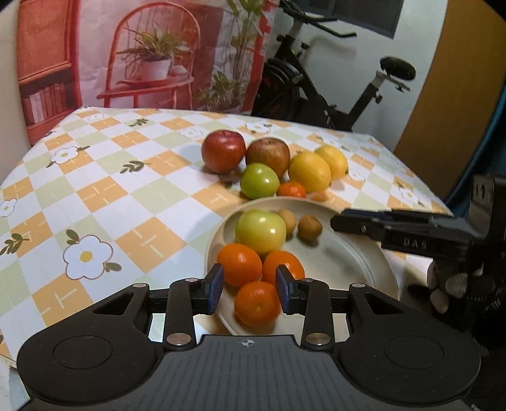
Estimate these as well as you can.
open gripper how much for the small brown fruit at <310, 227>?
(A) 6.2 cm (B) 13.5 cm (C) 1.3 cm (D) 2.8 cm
(D) 2.8 cm
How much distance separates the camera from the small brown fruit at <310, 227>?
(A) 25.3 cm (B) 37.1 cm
(A) 25.3 cm
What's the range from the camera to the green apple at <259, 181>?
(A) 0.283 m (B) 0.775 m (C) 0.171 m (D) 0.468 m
(A) 0.283 m
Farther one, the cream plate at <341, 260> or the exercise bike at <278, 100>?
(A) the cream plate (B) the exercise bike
(B) the exercise bike
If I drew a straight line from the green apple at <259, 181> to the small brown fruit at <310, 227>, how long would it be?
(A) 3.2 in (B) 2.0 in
(A) 3.2 in
